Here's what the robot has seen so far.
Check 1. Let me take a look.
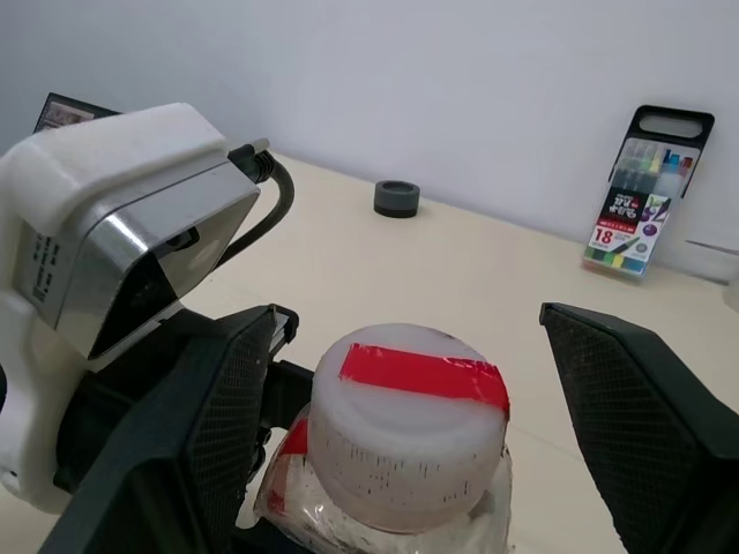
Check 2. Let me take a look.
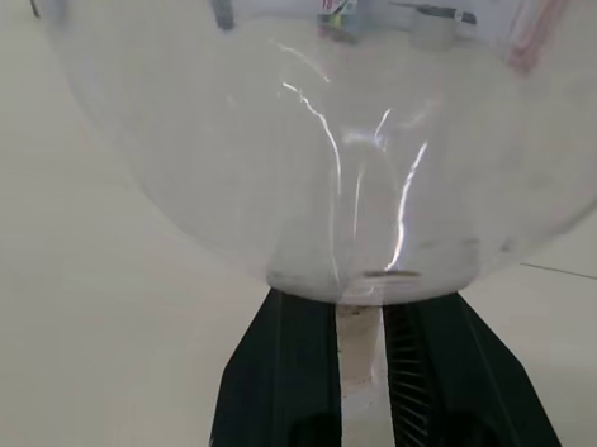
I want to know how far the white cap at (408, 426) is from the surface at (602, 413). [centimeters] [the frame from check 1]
3.4

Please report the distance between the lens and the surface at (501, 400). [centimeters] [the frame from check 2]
6.3

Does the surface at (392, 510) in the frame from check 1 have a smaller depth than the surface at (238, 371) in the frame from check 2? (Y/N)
N

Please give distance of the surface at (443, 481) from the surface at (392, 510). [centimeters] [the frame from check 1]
1.2

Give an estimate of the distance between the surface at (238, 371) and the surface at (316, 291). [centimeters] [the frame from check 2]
1.7

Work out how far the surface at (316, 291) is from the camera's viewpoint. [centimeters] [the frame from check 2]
7.6

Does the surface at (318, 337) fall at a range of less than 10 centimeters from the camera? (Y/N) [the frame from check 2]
Y

